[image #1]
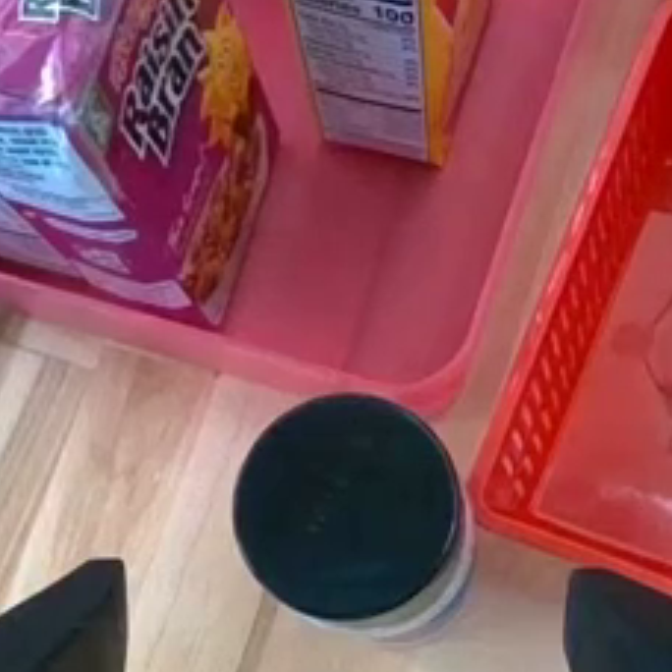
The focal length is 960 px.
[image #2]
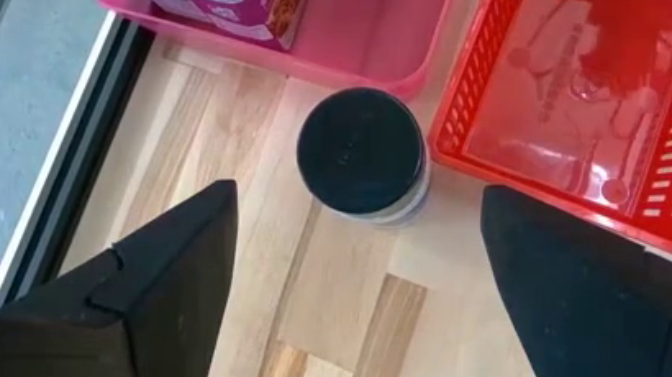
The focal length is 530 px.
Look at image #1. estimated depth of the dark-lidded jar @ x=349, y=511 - 18.2 centimeters
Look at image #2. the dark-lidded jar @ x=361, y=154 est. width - 4.5 centimeters
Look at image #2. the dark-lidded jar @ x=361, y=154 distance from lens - 18.2 centimeters
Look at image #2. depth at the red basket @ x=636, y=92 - 26.8 centimeters
